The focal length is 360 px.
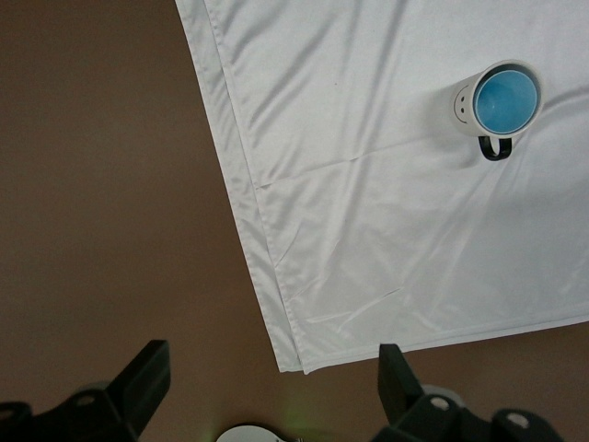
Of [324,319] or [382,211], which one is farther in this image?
[324,319]

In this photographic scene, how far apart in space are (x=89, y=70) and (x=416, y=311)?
651mm

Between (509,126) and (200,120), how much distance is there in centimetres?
44.3

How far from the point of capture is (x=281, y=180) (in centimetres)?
56.7

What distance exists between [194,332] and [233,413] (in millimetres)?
181

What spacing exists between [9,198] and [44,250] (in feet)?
0.327

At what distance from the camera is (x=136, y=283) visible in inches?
24.26

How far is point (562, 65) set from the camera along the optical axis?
51.8cm

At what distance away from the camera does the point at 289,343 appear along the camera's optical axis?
63.1cm

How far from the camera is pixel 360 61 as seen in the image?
524 mm

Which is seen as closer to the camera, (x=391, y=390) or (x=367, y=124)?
(x=391, y=390)

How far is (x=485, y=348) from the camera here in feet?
2.046

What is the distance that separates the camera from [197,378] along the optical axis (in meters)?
0.657

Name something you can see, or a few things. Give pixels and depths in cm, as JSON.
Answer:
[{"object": "cup", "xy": [503, 99], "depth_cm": 49.7}, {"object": "cloth", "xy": [368, 212], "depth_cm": 57.4}, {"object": "mug", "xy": [462, 107], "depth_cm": 48.0}]

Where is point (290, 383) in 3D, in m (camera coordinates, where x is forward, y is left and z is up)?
(0.652, 0.013, -0.291)

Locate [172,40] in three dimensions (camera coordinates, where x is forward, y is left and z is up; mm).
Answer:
(526, 186, 274)

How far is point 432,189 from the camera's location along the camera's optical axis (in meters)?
0.563

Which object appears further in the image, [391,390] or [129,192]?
[129,192]
